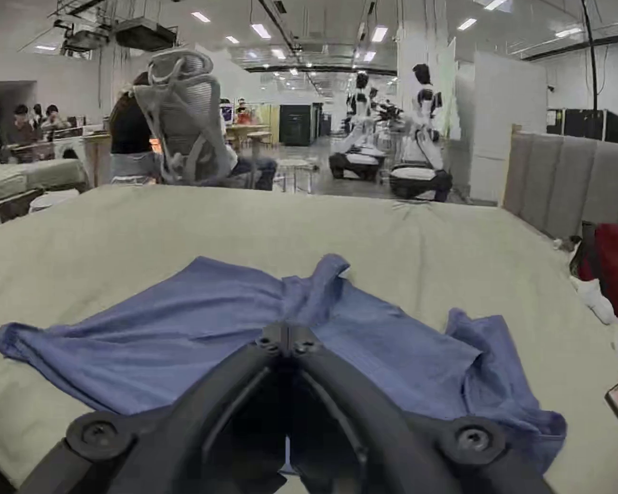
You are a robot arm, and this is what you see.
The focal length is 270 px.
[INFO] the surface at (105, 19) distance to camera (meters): 3.8
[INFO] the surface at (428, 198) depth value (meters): 2.8
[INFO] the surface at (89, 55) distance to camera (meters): 4.2
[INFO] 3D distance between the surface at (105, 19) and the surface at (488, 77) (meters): 8.3
